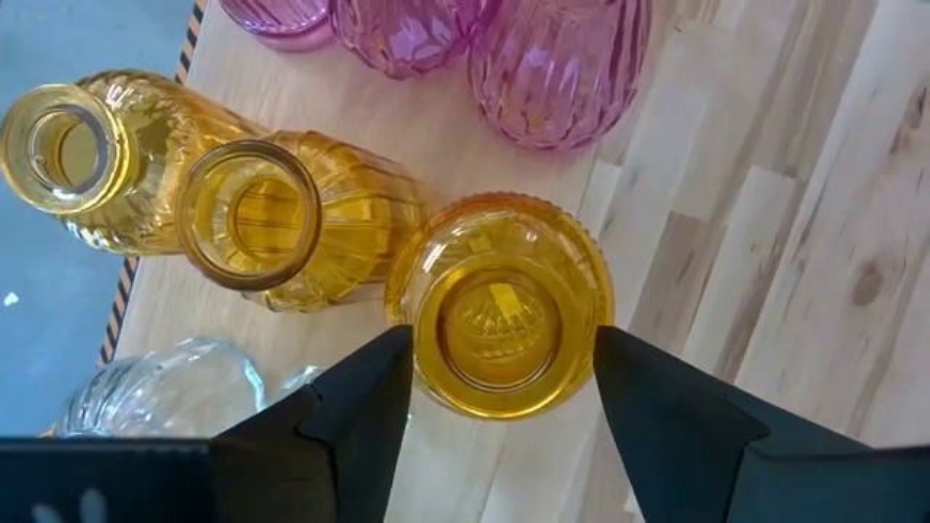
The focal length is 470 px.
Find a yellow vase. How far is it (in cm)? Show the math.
Pixel: (292, 176)
Edges: (257, 300), (333, 140)
Size in pixels = sqrt((333 - 257)^2 + (300 - 140)^2) = 177 px
True size: about 5.0 cm
Distance = focal length * true size / size in pixels = 470 * 5.0 / 177 = 13.3 cm
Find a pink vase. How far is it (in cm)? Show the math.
Pixel: (404, 35)
Edges: (340, 39), (468, 39)
Size in pixels = 468 - 340 = 128 px
True size: about 4.8 cm
Distance = focal length * true size / size in pixels = 470 * 4.8 / 128 = 17.6 cm
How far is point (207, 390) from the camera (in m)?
0.205
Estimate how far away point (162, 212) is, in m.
0.139
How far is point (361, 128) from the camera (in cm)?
21.8
